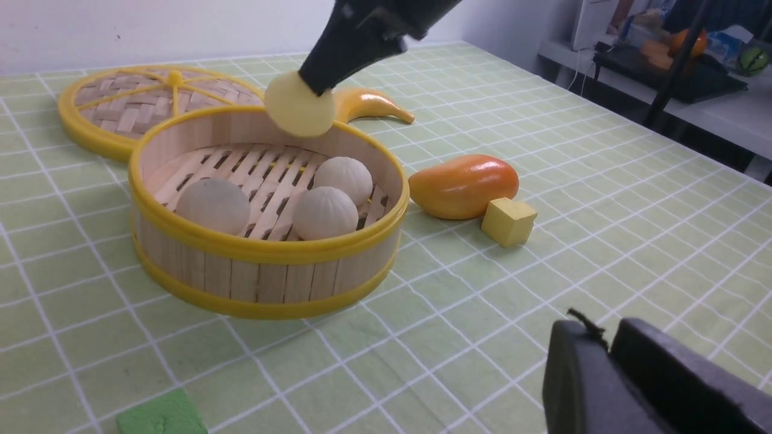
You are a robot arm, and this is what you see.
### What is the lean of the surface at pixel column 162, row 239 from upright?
0 deg

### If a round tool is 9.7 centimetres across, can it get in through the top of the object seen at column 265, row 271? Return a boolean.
true

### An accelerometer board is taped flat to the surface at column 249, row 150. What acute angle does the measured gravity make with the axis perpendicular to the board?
8 deg

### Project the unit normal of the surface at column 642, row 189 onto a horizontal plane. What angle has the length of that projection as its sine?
0 deg

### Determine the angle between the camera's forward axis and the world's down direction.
57 deg

